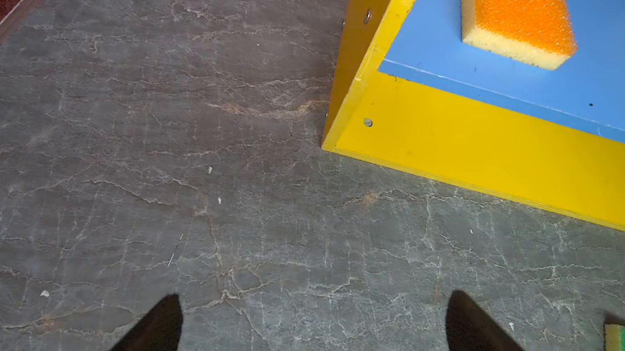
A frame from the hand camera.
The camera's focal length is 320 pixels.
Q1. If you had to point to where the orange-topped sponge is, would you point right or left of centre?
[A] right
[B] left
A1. A

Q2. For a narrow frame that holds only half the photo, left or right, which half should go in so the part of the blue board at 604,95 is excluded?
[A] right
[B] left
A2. B

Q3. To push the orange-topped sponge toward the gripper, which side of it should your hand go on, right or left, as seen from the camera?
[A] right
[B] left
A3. A

